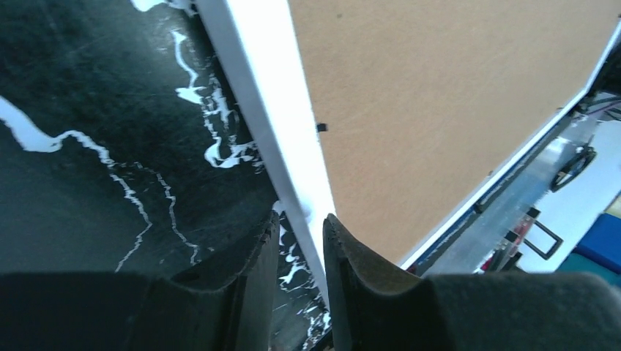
> Give me the range from the camera to pixel column 470, row 233.
a. 100.1 cm
b. 55.1 cm
c. 181.9 cm
d. 330.7 cm
b
> Give me the range from the camera to pixel column 607, row 114.
a. 147.8 cm
b. 77.7 cm
b
> Give me the range from the camera to pixel column 313, row 235.
a. 17.7 cm
b. 29.8 cm
a
> Give me the range from the camera to pixel column 122, row 133.
a. 10.7 cm
b. 5.8 cm
c. 19.4 cm
d. 3.2 cm
a
> Give me the range from the camera to pixel column 595, row 67.
a. 57.8 cm
b. 38.9 cm
b
> Give me the range from the camera to pixel column 460, row 191.
a. 56.9 cm
b. 16.6 cm
c. 30.7 cm
d. 8.9 cm
c
> Pixel column 390, row 30 and pixel column 122, row 133: distance?
a. 11.0 cm
b. 15.8 cm
a
> What's the distance to pixel column 390, row 30 from the camera position?
a. 13.0 cm
b. 23.7 cm
c. 78.7 cm
d. 43.2 cm
a
